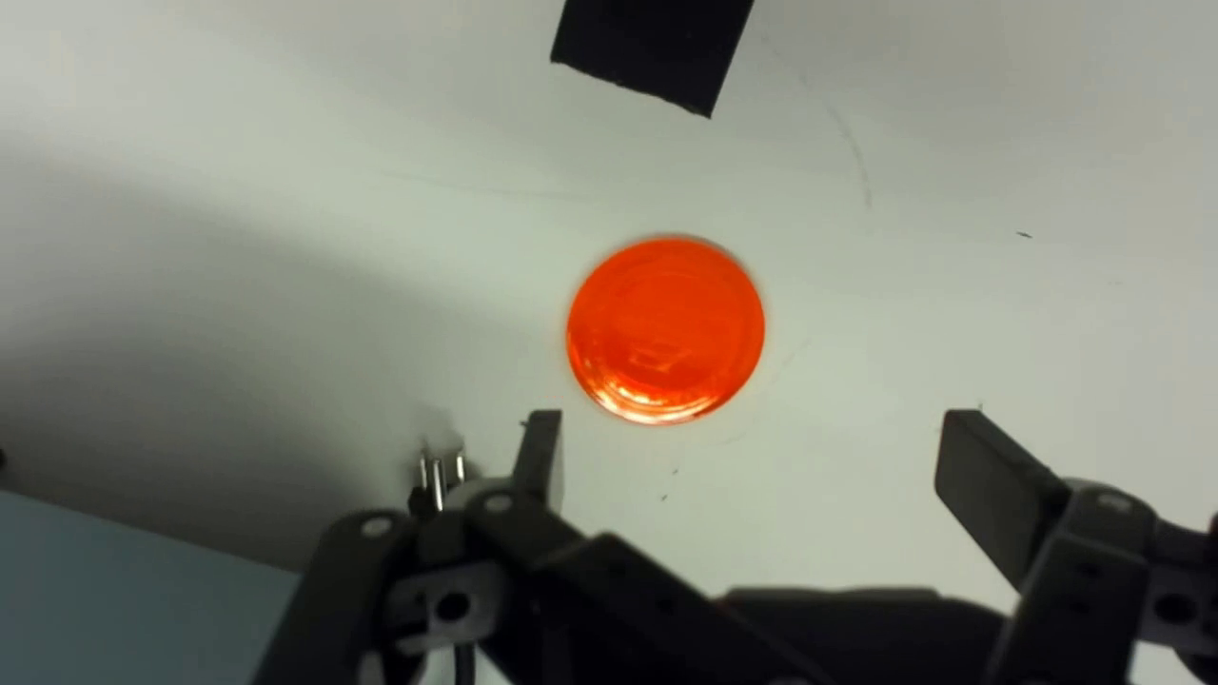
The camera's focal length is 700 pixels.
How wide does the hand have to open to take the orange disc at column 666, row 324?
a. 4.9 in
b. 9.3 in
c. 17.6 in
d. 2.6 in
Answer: d.
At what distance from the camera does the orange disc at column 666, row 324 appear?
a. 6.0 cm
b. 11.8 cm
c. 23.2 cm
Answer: c.
